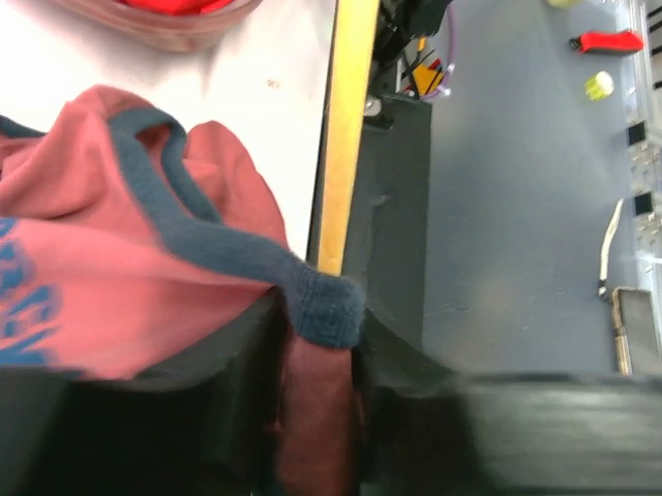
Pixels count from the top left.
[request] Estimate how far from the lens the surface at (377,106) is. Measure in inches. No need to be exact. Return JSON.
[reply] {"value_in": 17}
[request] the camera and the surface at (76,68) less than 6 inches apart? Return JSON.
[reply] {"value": false}
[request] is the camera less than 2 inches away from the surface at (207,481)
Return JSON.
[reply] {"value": false}
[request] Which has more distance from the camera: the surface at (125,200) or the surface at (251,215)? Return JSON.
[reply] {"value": "surface at (251,215)"}
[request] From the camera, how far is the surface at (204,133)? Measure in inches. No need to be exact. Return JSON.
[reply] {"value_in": 13}
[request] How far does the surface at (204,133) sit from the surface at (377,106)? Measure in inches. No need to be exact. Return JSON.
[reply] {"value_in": 8}
